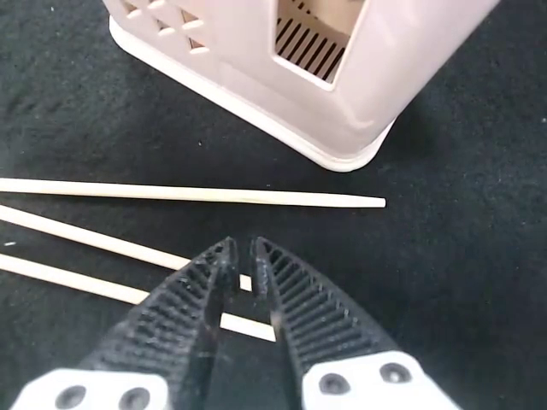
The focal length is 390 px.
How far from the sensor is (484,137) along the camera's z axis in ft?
0.592

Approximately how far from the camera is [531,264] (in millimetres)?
167

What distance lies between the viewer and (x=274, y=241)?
16.7 centimetres

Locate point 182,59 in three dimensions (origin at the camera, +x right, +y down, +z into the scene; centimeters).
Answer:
(-3.8, -6.1, 17.1)

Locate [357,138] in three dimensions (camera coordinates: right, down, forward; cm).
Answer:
(3.4, -2.3, 14.7)

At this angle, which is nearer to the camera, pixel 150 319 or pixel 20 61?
pixel 150 319

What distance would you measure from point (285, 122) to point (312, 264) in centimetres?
6.2

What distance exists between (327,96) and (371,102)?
0.052 ft

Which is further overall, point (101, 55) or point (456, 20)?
point (101, 55)

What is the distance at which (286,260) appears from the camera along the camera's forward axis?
122 mm

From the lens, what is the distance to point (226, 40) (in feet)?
0.444

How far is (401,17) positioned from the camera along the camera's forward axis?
0.086 m

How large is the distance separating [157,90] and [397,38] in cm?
12.3

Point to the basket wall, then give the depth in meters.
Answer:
[238,51], 0.137 meters

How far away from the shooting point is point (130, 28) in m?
0.172

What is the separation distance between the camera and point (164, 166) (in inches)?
6.85

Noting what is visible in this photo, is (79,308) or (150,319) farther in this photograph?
(79,308)

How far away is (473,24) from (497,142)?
0.113 meters
